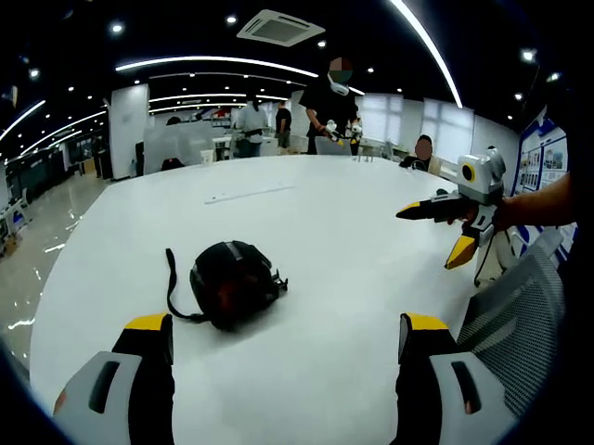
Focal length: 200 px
### Find the depth of the black tape measure @ (232, 283). (in m)
0.168 m

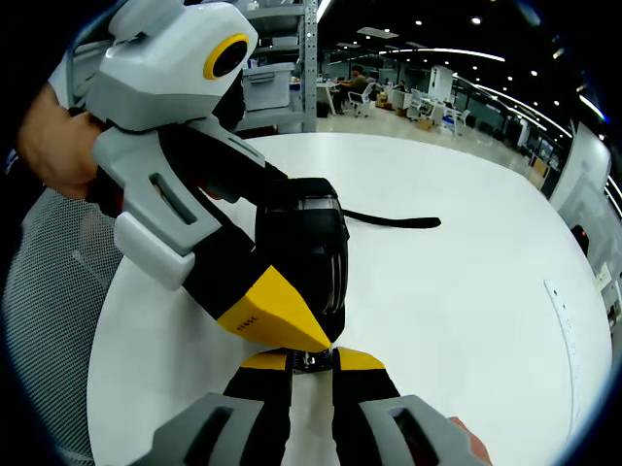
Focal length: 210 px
### Find the depth of pixel (352, 316). (in m)
0.148 m

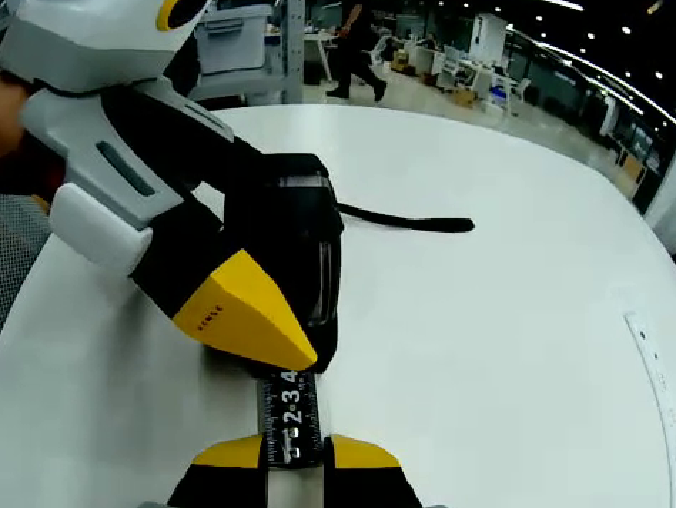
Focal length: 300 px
### Find the depth of the short exposed blade @ (291, 417). (in m)
0.108 m

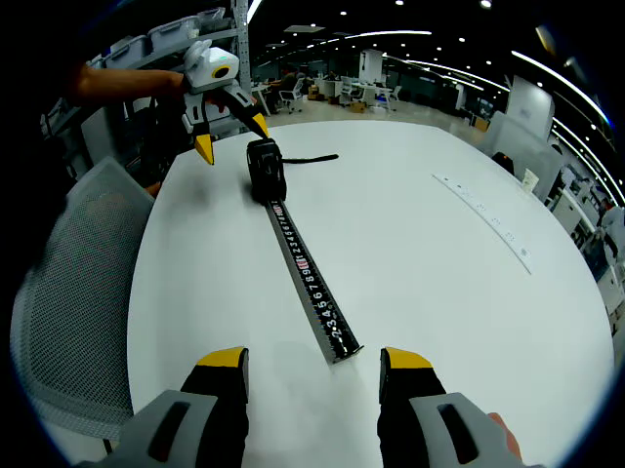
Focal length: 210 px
### Find the depth of the blade @ (308, 283). (in m)
0.198 m

